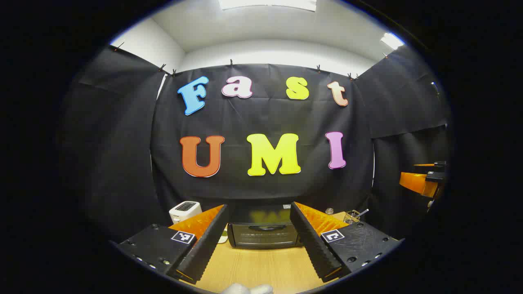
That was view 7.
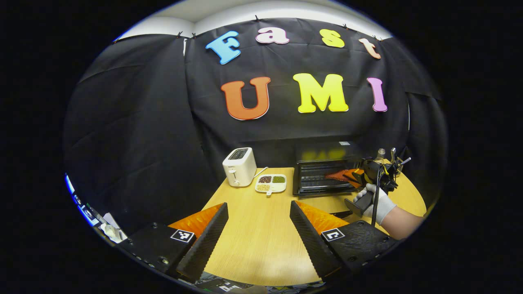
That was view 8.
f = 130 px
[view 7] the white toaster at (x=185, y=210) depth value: 49.9 cm
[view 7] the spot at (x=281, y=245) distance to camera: 38.7 cm
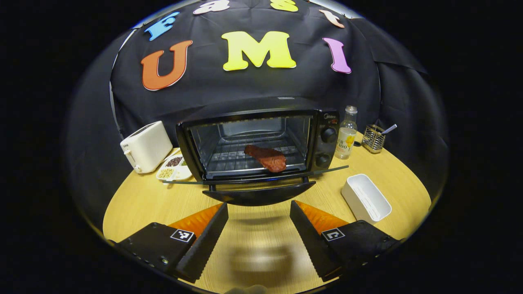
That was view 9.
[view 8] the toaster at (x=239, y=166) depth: 58.2 cm
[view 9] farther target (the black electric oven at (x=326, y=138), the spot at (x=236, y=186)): the spot at (x=236, y=186)
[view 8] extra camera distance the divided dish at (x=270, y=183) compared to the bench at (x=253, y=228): 23.2 cm
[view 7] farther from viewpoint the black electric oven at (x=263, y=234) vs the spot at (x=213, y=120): the spot at (x=213, y=120)
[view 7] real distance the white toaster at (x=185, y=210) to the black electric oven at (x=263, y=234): 40.1 cm
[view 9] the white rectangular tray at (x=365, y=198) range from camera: 20.3 cm
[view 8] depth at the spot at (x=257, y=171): 76.2 cm
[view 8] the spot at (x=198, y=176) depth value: 79.5 cm
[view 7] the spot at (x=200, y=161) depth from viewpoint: 75.5 cm
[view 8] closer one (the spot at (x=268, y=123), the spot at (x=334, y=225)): the spot at (x=334, y=225)
